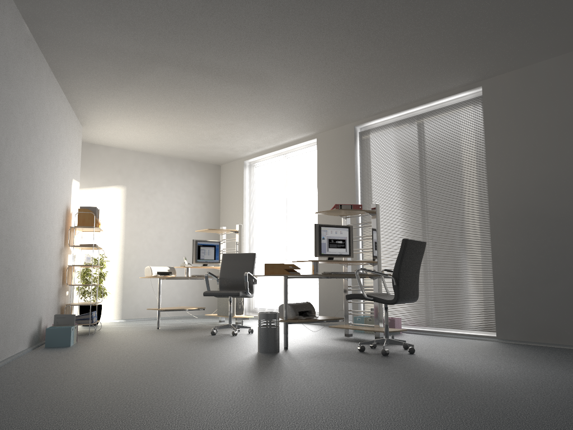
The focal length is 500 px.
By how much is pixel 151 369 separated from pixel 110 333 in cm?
289

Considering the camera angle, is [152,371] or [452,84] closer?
[152,371]

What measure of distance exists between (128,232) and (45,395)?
5.89m

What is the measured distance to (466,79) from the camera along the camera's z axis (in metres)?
5.80

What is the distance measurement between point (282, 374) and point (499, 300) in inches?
120

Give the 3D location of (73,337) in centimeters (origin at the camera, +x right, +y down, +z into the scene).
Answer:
(-229, 132, 535)

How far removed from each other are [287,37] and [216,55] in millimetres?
826

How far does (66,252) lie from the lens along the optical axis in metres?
6.61

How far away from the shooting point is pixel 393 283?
4515 millimetres

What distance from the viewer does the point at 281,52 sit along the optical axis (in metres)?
5.09

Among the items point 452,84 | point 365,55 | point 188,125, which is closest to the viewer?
point 365,55

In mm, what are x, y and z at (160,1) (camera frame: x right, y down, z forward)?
(-1050, -1785, 4149)

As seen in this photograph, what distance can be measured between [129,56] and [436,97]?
3714mm

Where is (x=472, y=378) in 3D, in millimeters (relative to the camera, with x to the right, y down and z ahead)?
(1285, 1127, 3428)

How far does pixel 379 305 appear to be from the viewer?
5659 mm

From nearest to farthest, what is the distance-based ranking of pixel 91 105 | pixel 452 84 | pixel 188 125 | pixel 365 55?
pixel 365 55 < pixel 452 84 < pixel 91 105 < pixel 188 125

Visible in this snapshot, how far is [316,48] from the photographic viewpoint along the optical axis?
5015 millimetres

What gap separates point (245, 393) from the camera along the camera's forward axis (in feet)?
9.79

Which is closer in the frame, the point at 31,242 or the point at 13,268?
the point at 13,268

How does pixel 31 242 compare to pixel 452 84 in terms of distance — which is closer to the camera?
pixel 31 242

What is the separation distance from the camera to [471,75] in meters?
5.68

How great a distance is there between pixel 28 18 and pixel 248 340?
3.89m

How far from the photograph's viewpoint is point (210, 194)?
9829mm
